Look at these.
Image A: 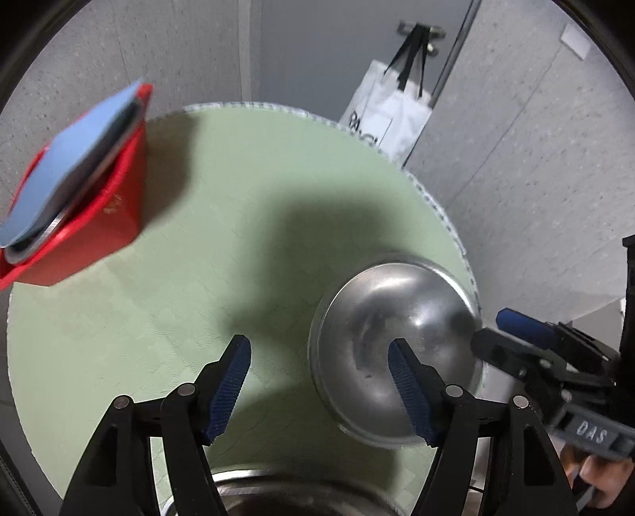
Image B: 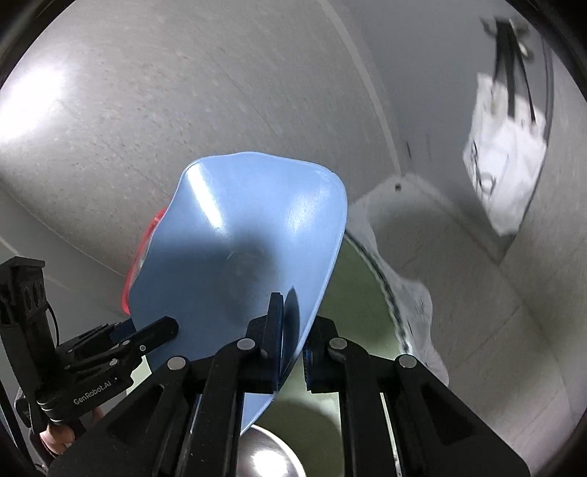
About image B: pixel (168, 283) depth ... 0.184 m
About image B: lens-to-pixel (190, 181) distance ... 0.197 m
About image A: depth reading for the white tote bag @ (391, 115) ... 0.731 m
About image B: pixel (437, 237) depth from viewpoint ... 1.000 m
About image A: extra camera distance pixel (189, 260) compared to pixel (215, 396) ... 0.104 m
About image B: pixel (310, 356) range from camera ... 0.076 m
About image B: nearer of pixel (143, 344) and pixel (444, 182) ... Pixel (143, 344)
